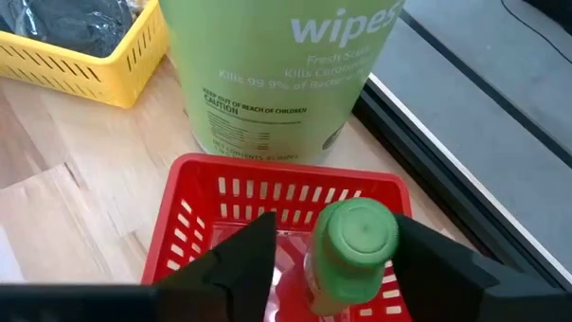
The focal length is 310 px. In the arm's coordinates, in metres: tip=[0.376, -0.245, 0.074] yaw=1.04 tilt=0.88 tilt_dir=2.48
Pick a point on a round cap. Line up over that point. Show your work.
Round cap: pixel (348, 250)
Going straight down, the gripper lands at: (333, 224)
Offset right in the picture ≈ -0.001 m
Offset up in the picture ≈ -0.014 m
Picture right, in the arm's axes = (cos(yaw), sin(yaw)) = (cos(1.04), sin(1.04)) = (0.506, 0.862)
Picture up, in the arm's axes = (-sin(yaw), cos(yaw)) = (-0.862, 0.506)
Move = offset right × picture right + offset up × picture up = -0.001 × (0.506, 0.862) + (-0.014) × (-0.862, 0.506) = (0.012, -0.008) m
Goal = tip + move = (0.376, -0.245) + (0.012, -0.008) = (0.388, -0.253) m
Length of the move = √(0.012² + (-0.008)²) = 0.014 m
Already lined up (within 0.02 m)? 0.014 < 0.02, so yes
